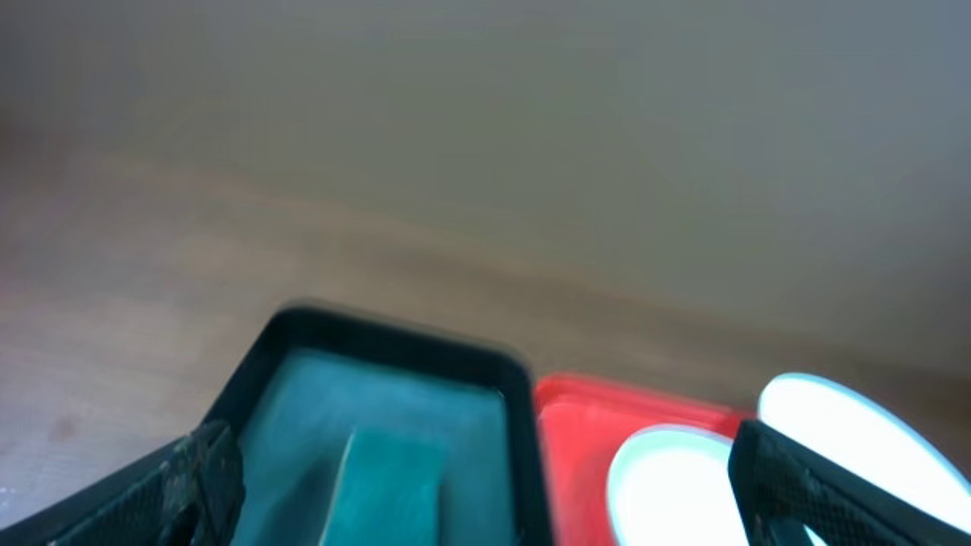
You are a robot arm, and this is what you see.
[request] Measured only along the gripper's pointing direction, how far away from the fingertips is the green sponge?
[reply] 4.5 inches
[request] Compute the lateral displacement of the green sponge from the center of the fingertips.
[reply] left 2.0 inches
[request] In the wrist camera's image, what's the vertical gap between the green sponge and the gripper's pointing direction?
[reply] down 5.4 inches
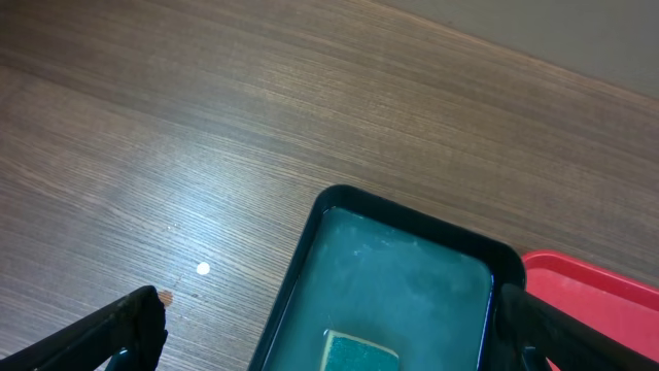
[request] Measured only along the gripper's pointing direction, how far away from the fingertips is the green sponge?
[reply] 3.9 inches
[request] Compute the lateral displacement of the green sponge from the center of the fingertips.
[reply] right 0.7 inches
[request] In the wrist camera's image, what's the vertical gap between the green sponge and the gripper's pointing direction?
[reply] down 6.0 inches
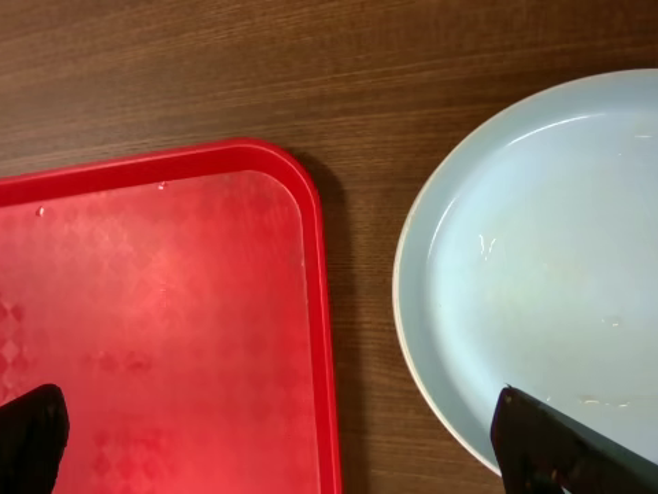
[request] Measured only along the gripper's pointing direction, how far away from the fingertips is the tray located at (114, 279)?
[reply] 6.9 inches
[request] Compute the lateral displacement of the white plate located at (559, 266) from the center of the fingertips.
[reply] right 5.2 inches
